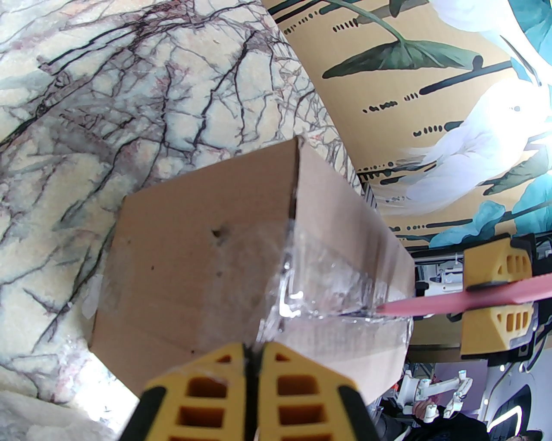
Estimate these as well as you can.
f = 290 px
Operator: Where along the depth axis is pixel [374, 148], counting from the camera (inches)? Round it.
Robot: 24
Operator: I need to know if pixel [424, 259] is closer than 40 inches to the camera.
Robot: yes
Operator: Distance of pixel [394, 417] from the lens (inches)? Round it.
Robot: 30
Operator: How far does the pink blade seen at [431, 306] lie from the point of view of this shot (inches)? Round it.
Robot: 5
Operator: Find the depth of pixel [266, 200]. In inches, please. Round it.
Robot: 4
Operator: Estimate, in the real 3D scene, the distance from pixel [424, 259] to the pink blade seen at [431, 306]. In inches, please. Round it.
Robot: 30
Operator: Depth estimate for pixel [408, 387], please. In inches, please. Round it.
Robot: 33
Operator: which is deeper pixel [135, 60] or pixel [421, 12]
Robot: pixel [421, 12]
